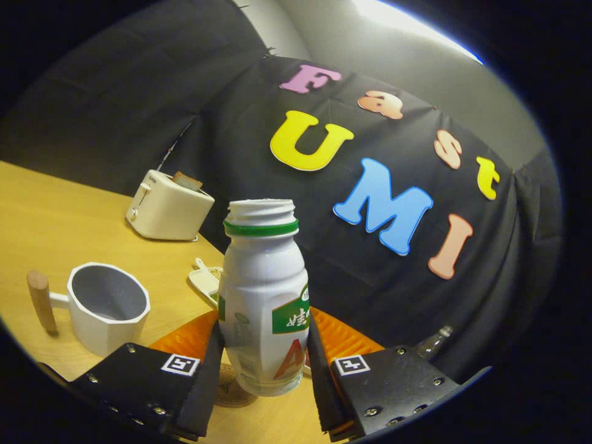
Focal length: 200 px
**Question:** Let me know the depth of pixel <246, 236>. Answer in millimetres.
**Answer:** 96 millimetres.

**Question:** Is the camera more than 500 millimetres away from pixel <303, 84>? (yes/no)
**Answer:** Yes.

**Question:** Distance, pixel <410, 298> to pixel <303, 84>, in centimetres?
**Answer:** 139.1 centimetres.

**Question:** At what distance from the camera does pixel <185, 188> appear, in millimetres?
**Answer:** 594 millimetres.

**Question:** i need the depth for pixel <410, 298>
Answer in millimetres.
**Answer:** 656 millimetres.

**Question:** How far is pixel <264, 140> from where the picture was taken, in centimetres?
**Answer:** 93.4 centimetres.

